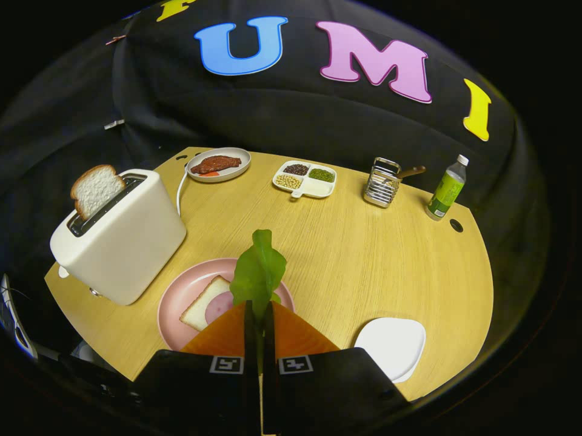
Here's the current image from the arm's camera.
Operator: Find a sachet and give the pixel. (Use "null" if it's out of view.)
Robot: null
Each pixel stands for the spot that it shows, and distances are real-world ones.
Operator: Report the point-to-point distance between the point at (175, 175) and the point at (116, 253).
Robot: 43.8 centimetres
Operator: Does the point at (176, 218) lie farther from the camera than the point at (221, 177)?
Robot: nope
